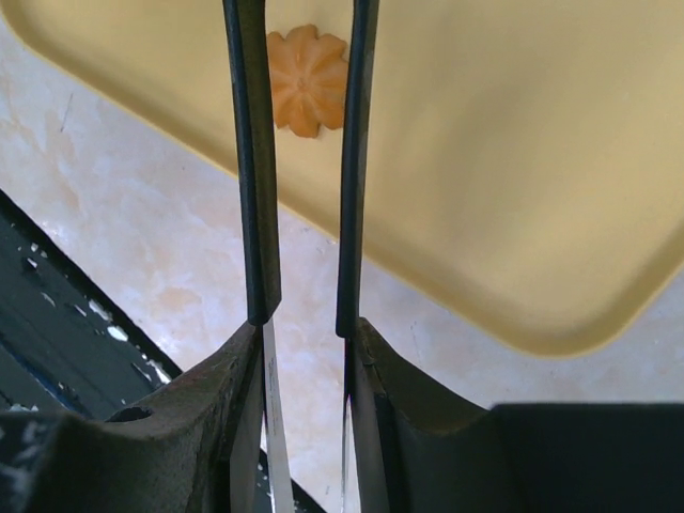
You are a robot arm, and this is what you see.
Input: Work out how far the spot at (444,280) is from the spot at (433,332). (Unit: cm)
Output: 3.2cm
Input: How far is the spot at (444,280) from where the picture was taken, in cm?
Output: 20.9cm
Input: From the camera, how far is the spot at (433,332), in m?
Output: 0.227m
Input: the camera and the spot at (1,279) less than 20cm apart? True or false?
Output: false
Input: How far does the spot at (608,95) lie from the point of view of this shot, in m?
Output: 0.186m
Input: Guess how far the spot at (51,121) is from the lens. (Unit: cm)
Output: 22.4cm
